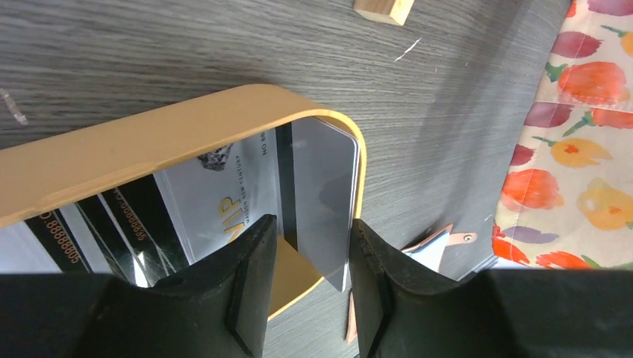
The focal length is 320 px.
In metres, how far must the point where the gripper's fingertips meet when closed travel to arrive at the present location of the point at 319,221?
0.005

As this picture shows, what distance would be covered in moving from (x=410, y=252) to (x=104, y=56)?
0.326 metres

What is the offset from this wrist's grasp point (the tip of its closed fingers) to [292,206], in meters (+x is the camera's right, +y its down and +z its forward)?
(-0.010, -0.005, 0.015)

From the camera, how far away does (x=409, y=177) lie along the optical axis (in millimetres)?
279

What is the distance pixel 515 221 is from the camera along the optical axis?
0.708 ft

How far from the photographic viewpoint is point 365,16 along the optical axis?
0.157 m

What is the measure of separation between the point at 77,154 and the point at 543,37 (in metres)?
0.405

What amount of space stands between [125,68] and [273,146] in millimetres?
69

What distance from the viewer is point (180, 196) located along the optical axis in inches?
4.82

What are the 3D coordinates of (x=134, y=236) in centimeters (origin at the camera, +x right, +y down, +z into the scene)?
(-6.3, 1.9, 11.1)

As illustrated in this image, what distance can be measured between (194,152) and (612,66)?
0.234 metres

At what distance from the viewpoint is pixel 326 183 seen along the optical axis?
13.9 centimetres

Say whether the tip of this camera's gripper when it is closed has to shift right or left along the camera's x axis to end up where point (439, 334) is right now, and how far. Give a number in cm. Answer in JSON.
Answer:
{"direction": "right", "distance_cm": 2.0}

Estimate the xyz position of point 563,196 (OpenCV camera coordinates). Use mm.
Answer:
(153, 10, 197)

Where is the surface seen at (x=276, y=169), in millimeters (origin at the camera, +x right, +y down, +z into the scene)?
(-20, -6, 163)

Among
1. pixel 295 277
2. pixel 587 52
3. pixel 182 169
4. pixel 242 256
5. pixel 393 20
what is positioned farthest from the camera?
pixel 587 52

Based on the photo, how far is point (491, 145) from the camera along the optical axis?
0.380 metres

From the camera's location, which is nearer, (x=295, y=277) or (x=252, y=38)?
(x=252, y=38)

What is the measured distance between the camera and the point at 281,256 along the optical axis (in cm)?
17.3

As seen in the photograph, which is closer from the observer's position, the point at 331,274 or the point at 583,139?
the point at 331,274

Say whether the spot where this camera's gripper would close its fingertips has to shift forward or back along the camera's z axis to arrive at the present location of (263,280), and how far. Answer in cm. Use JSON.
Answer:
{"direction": "back", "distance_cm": 3.9}

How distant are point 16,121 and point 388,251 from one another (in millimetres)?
116

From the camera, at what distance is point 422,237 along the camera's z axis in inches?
14.72

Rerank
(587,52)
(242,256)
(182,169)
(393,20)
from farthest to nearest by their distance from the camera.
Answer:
(587,52), (393,20), (182,169), (242,256)

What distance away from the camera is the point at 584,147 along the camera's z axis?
0.628ft

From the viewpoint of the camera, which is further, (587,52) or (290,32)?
(587,52)

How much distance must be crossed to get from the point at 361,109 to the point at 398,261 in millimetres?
125
